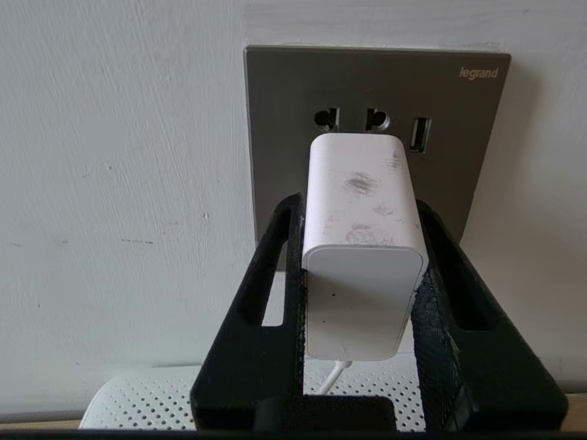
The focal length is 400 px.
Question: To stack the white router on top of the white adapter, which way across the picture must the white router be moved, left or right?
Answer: Right

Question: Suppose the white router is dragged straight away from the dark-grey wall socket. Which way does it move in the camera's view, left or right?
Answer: Left

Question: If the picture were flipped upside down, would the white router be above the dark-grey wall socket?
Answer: Yes

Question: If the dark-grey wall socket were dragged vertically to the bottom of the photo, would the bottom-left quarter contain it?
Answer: No

